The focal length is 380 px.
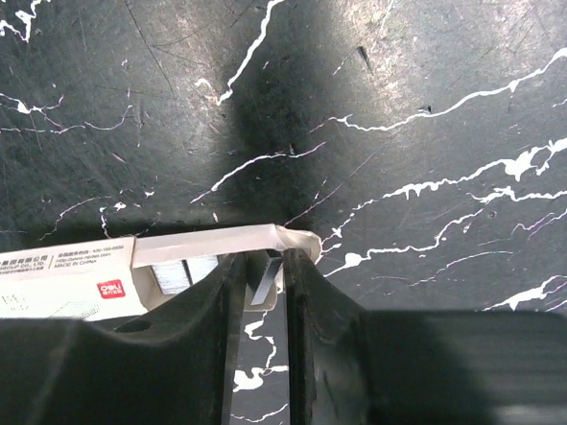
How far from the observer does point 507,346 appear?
0.105ft

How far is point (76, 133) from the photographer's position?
5.08 inches

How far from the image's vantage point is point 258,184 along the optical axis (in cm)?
13.7

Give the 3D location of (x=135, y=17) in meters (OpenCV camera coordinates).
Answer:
(-0.044, -0.057, 0.111)

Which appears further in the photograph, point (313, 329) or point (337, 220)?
point (337, 220)

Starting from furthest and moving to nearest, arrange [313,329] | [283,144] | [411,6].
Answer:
[283,144] → [411,6] → [313,329]

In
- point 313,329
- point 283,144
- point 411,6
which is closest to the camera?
point 313,329

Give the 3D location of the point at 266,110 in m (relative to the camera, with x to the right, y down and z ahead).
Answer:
(-0.006, -0.033, 0.124)

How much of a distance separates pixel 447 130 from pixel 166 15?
0.315 feet

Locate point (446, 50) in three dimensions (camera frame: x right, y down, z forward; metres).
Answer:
(0.050, -0.049, 0.113)

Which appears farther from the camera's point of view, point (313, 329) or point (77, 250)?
point (77, 250)

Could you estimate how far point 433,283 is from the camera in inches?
6.27

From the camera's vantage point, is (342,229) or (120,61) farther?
(342,229)

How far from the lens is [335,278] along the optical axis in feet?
0.52

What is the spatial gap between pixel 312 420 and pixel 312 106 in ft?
0.30

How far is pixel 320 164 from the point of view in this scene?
133mm

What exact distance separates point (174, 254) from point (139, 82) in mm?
59

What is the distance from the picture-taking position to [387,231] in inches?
5.77

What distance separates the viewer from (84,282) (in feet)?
0.43

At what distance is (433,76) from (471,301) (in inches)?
3.96

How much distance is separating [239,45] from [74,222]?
0.307 ft

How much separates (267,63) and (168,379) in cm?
9.5

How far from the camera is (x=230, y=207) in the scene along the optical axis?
0.467 ft
